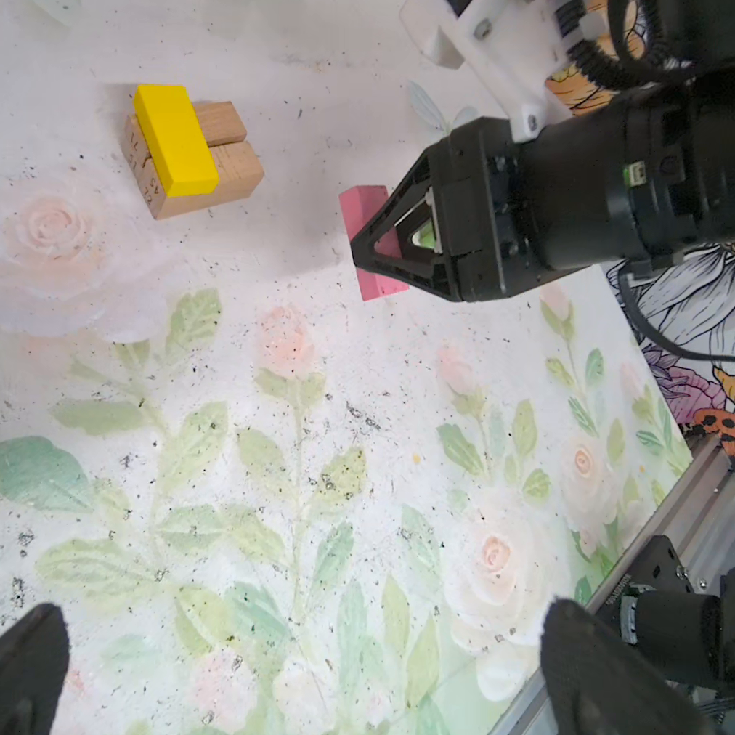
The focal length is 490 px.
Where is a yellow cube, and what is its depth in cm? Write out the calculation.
Pixel: (182, 160)
Edge pixels: (155, 85), (195, 194)
Apparent size = √((195 − 155)² + (194 − 85)²) = 116 px
True size ≈ 6.5 cm
Depth = focal length × true size / apparent size = 490 × 6.5 / 116 = 27.5 cm
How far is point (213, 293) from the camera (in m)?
0.318
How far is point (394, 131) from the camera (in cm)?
46.1
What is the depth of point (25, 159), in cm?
28.3
